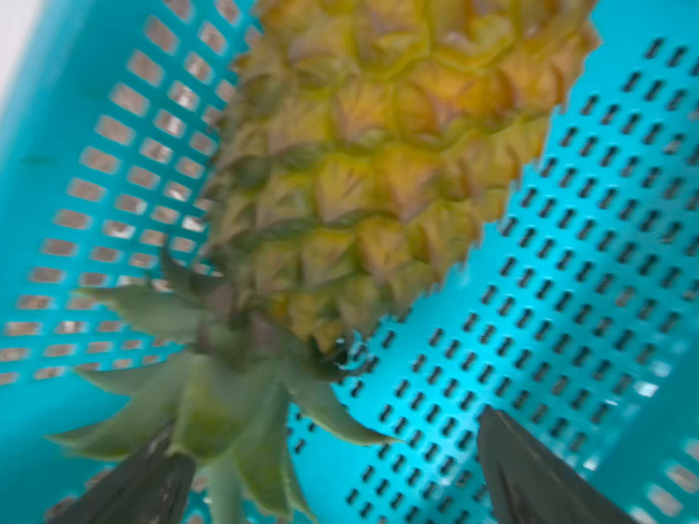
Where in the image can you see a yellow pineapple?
(375, 158)

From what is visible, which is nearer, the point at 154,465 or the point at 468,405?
the point at 154,465

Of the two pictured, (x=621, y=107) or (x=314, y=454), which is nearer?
(x=621, y=107)

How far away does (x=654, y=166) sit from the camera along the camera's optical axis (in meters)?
0.131

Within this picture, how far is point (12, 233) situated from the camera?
9.4cm

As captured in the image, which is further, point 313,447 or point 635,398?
point 313,447

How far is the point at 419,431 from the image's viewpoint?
6.06 inches

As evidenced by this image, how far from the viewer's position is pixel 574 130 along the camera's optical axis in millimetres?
140

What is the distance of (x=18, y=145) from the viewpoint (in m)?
0.083

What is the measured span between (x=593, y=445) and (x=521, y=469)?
92 millimetres

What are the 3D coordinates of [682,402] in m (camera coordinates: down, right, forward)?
(0.055, 0.139, 0.127)

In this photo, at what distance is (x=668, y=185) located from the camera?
132 mm

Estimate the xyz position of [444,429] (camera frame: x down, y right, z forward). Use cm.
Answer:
(8.0, 4.8, 15.1)

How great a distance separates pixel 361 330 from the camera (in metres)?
0.091

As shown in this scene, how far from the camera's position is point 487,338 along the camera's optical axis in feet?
0.483

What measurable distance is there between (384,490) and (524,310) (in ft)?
0.370

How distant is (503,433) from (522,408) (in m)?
0.072

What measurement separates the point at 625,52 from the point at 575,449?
16.8 cm
